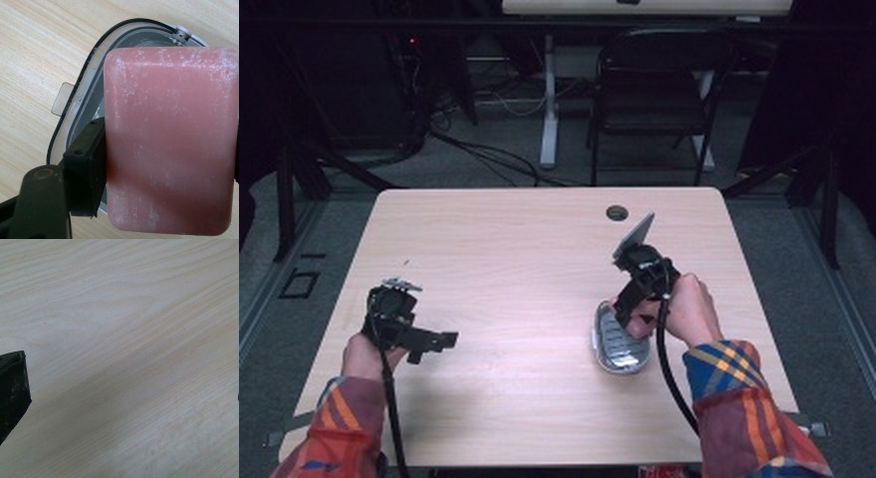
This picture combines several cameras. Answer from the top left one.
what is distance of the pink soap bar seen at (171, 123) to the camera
about 0.077m
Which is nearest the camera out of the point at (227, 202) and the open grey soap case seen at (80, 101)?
the point at (227, 202)
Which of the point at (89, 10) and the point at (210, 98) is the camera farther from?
the point at (89, 10)
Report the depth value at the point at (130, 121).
about 0.081m
